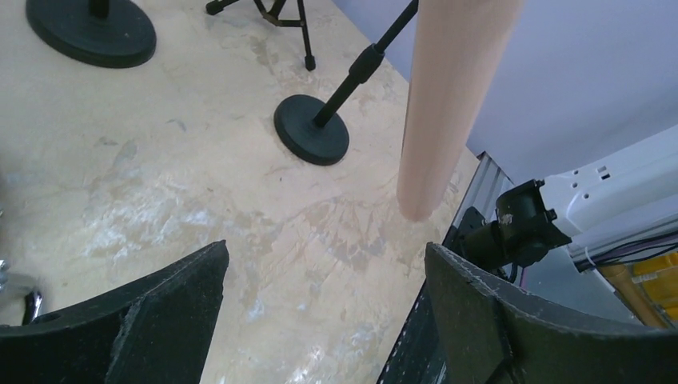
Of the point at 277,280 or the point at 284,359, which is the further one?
the point at 277,280

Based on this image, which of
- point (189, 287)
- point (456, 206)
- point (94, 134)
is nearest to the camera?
point (189, 287)

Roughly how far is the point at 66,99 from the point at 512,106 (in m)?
0.686

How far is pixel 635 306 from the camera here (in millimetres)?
760

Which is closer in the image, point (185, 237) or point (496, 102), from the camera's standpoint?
point (185, 237)

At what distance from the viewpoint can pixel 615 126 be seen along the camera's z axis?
1.952ft

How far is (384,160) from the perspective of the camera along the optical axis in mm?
535

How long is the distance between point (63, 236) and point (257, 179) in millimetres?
178

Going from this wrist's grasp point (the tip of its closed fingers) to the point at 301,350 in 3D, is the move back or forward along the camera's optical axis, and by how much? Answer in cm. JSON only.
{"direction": "forward", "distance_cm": 17.1}

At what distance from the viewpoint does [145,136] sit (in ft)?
1.100

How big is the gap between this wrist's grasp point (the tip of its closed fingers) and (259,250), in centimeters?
21.3

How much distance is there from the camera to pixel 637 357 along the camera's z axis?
0.046 meters

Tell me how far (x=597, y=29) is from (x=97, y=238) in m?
0.723

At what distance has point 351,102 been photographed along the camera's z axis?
0.561m

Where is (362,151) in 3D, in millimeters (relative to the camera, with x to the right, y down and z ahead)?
(27, -65, 514)

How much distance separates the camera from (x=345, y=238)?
1.362 ft

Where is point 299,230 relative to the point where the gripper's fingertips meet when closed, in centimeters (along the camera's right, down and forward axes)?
(-4.2, 1.6, 23.5)

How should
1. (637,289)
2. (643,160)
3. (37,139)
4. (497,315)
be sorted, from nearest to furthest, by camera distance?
(497,315) → (37,139) → (643,160) → (637,289)

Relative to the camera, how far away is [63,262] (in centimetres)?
25.2

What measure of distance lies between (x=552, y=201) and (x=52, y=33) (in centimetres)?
55.0

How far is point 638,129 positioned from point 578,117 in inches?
3.58

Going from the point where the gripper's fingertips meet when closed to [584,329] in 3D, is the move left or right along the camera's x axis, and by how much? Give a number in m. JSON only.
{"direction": "right", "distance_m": 0.050}

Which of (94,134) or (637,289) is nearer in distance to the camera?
(94,134)

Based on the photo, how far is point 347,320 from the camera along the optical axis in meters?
0.362

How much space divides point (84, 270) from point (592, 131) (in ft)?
2.494

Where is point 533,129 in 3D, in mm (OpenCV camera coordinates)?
(370, -128, 666)

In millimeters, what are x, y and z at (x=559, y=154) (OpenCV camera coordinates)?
(420, -80, 665)
